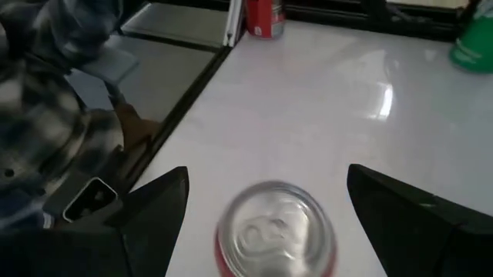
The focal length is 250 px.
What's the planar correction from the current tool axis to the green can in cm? 29.1 cm to the right, then 4.7 cm up
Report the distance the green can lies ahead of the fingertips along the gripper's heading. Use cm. About 25.4 cm
